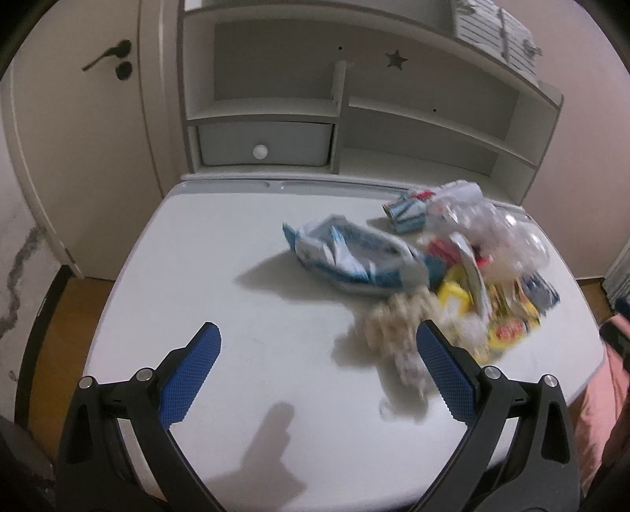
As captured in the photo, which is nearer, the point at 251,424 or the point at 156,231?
the point at 251,424

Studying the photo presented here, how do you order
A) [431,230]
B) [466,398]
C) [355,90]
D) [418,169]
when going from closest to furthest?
[466,398] → [431,230] → [355,90] → [418,169]

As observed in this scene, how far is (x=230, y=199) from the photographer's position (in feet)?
1.071

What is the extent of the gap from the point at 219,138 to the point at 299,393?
1.255 feet

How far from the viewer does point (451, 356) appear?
0.246ft

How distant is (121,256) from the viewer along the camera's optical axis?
0.715 m

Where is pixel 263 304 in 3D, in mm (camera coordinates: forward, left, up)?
(216, 48, -44)

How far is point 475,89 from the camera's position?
1.213 feet

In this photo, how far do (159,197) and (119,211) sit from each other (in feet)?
0.619

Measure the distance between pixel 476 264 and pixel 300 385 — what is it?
18.9 cm

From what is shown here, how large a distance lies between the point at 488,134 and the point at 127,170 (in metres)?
0.961

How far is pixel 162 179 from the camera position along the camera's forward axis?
0.536 metres

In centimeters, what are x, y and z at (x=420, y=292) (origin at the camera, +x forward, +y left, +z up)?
(18.5, -8.6, -2.9)

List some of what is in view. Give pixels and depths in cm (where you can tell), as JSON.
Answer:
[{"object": "door", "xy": [79, 138]}, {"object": "blurred beige cord", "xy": [394, 335]}, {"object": "blue-white wrapper", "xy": [347, 252], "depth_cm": 21.0}]

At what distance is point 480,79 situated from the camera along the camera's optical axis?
0.347 metres

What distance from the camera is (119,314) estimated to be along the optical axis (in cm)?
18.3

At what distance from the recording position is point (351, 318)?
8.47 inches

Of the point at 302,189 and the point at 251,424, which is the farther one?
the point at 302,189
